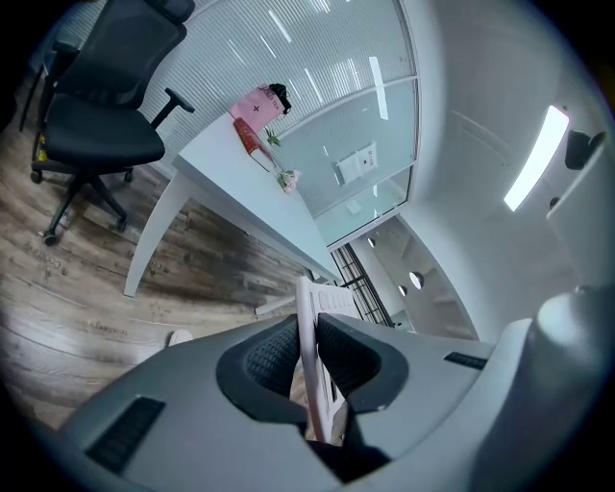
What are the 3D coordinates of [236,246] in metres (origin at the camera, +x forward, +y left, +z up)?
(1.367, 0.695, -0.010)

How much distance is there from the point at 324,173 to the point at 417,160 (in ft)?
4.75

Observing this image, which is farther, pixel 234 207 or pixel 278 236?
pixel 278 236

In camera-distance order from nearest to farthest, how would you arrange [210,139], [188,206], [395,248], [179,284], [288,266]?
1. [210,139]
2. [179,284]
3. [188,206]
4. [288,266]
5. [395,248]

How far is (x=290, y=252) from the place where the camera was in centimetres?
51.4

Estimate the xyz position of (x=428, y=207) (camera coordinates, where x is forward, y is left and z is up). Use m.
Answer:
(2.456, -2.530, 0.802)

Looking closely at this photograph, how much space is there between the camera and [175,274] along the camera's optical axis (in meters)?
0.69

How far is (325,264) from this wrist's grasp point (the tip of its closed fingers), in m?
0.62

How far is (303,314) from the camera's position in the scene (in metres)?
0.10

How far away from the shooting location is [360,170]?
5.002 feet

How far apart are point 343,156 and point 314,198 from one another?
1.900 ft

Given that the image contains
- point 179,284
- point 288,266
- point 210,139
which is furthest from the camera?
point 288,266

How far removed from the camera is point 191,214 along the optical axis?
100.5 cm

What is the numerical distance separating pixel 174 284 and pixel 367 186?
2193 mm

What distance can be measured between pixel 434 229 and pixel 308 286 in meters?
3.36

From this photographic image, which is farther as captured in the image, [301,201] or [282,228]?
[301,201]

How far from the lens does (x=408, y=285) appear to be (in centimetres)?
422.2

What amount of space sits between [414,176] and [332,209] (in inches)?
57.54

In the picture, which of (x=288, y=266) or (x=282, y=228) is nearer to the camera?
(x=282, y=228)

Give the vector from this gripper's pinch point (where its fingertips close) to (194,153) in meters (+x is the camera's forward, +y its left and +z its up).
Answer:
(0.086, 0.209, 0.220)

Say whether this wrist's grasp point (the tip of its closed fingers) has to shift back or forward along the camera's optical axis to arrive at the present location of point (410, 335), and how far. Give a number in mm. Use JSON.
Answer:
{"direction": "back", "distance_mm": 52}

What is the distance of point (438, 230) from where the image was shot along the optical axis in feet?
7.44

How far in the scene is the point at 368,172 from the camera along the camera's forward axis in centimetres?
159.2

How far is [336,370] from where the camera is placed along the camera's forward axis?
0.08 metres

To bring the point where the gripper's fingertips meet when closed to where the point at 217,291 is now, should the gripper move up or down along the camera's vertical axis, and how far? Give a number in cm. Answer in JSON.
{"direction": "down", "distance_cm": 27.8}

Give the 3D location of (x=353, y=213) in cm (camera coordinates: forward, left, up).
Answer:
(228.5, -76.2, 52.0)

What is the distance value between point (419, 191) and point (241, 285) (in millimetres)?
3156
